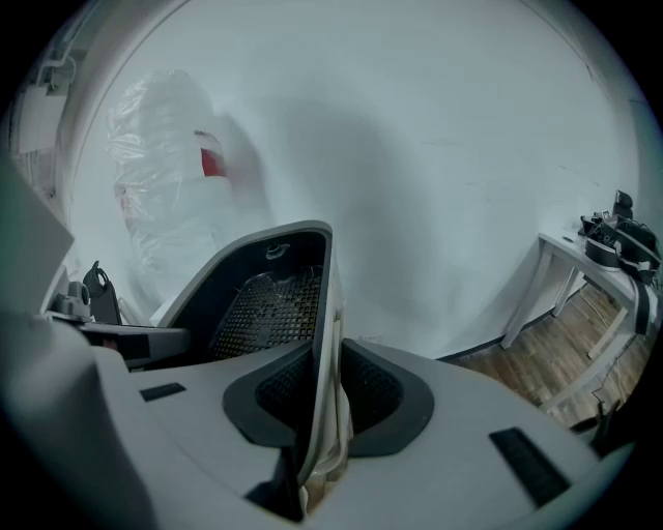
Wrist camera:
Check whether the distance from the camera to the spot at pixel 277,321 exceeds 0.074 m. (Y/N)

Y

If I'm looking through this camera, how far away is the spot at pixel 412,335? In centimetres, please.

Looks like 60.0 cm.

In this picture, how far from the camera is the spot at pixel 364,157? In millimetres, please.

I'd estimate 337 mm.

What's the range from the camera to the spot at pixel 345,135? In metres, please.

0.314 m from the camera.

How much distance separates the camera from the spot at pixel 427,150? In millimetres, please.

I'd say 309 mm.

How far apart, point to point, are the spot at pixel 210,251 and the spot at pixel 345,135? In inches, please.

I'd say 16.0 in.

